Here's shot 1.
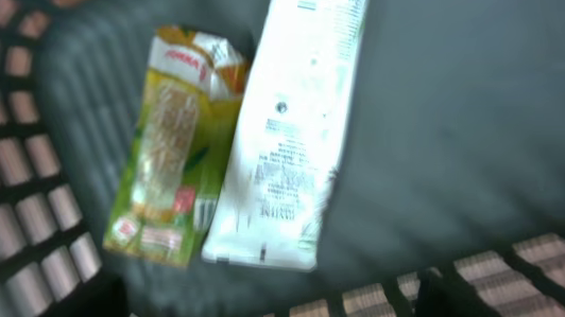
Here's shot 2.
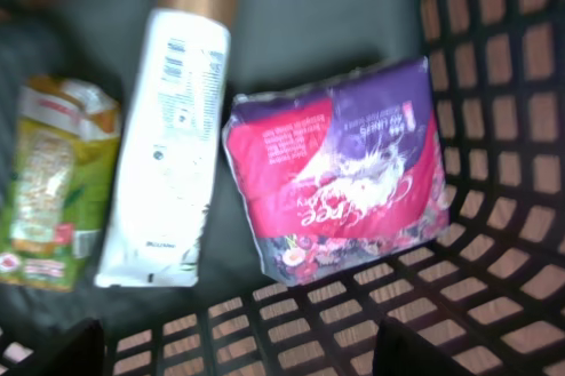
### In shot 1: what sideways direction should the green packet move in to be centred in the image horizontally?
right

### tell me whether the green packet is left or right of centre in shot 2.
left

